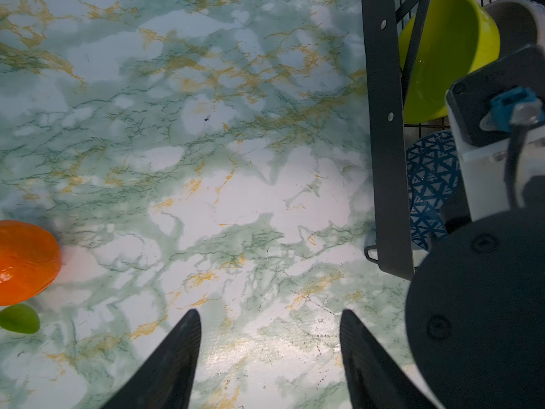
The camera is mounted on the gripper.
Q1. If I'm looking through this camera, how far away is the spot at pixel <123, 171>? Round it.
A1. Around 23 centimeters

Q2. Compute the depth of the bare marble tabletop near <211, 176> in camera coordinates. Round it.
A2. Around 25 centimeters

Q3. What's the range from the camera to the spot at pixel <245, 191>? Round it.
A3. Around 26 centimeters

Q4. does the spot at pixel <359, 58> sit further than 16 centimeters away from the lens
Write 1 for yes and 0 for no.
A4. 1

Q5. If I'm looking through this camera, how far away is the spot at pixel <511, 61>? Round it.
A5. Around 10 centimeters

Q6. How far from the camera would you say the spot at pixel <348, 155> is? Round it.
A6. Around 29 centimeters

Q7. So how far away from us is the spot at pixel <59, 192> in this picture? Round it.
A7. Around 22 centimeters

